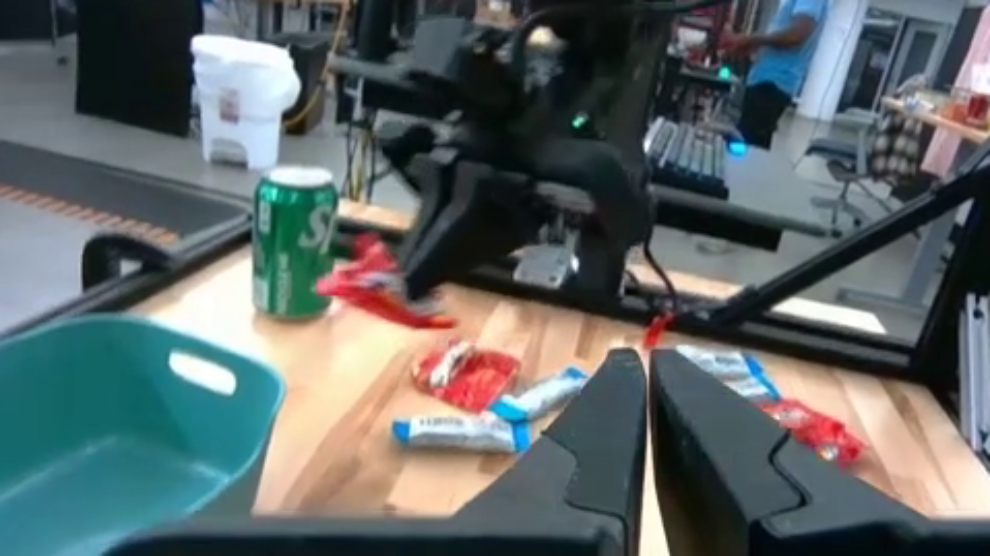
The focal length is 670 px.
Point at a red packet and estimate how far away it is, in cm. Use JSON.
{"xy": [463, 375], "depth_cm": 53.9}
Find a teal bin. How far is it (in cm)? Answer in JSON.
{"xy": [96, 422], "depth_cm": 38.5}
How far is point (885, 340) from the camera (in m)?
0.730
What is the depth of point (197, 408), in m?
0.386
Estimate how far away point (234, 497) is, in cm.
33.1
